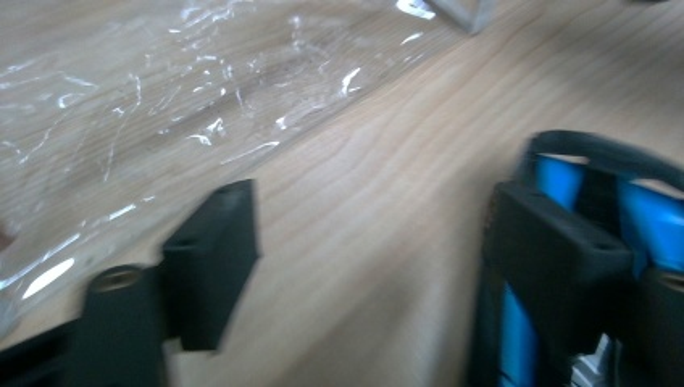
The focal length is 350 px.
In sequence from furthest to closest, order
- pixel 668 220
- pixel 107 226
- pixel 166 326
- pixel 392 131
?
pixel 392 131
pixel 107 226
pixel 668 220
pixel 166 326

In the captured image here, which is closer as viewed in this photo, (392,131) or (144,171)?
(144,171)

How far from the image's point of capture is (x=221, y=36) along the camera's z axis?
7.02 inches

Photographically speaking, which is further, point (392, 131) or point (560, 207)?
point (392, 131)

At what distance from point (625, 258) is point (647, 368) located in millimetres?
18

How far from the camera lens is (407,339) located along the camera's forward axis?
12.3 centimetres

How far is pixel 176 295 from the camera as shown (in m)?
0.069

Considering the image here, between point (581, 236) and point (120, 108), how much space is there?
174 millimetres

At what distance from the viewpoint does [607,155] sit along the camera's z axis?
113mm

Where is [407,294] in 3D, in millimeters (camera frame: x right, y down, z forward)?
(24, 37, 130)

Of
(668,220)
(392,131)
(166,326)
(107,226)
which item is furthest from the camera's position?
(392,131)

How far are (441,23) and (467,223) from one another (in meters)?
0.123

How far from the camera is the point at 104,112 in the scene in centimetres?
15.1

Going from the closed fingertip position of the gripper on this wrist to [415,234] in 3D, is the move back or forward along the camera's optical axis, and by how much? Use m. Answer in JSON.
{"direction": "forward", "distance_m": 0.027}

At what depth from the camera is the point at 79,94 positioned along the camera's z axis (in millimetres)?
154

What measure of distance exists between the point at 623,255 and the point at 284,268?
0.100m

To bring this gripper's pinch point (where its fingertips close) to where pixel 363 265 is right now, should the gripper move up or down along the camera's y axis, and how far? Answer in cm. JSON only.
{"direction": "down", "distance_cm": 2.0}

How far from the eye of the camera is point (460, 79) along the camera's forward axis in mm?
181

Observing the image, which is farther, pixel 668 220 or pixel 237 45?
pixel 237 45

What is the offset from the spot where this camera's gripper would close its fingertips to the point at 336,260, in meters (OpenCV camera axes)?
(-0.012, 0.018, 0.019)

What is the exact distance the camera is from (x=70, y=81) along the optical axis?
15.7 centimetres

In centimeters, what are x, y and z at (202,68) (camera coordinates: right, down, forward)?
(-6.7, -6.0, 16.7)

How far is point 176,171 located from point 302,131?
5.5 cm

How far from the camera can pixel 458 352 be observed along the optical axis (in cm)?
12.3

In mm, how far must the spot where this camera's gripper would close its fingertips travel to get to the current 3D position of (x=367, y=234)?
26

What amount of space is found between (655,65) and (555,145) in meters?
0.151

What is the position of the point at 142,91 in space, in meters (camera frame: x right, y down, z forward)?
(-0.091, -0.047, 0.158)
